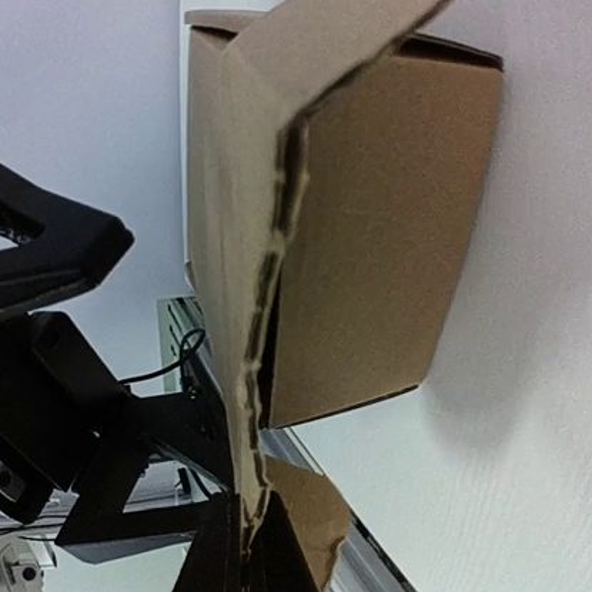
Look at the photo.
Q: in the gripper's frame, how should the end effector translate to align with the cardboard @ (340, 133)?
Answer:
Right by 1.9 cm / up by 6.9 cm.
Give the along-axis distance from the fingertip plane to the cardboard @ (340, 133).
Answer:
3.5 cm.
